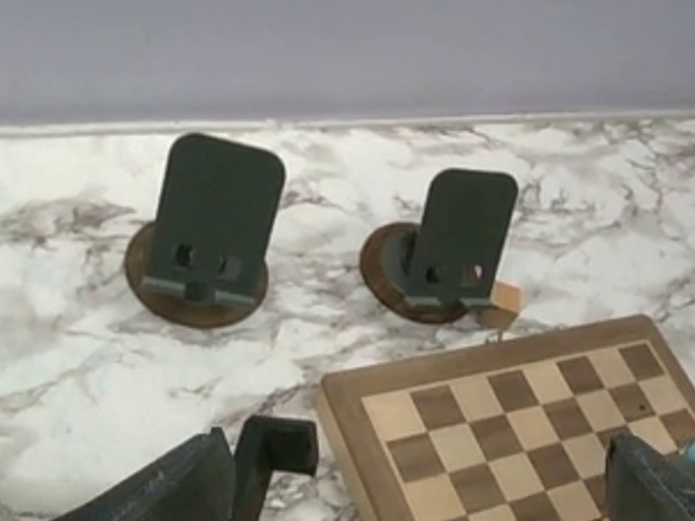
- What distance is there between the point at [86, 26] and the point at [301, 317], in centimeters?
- Straight-line distance, the point at [86, 26] to the point at [301, 317]: 23.6 centimeters.
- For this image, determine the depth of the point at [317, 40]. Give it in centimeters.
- The point at [317, 40] appears at a camera distance of 70.5 centimeters.
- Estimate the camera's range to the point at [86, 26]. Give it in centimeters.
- From the lens, the point at [86, 26] is about 62.6 centimeters away.
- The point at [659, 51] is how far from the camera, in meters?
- The point at [659, 51] is at a depth of 0.870 meters.
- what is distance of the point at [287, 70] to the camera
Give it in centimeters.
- The point at [287, 70] sits 71.8 centimeters from the camera.
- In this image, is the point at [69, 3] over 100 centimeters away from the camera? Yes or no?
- no
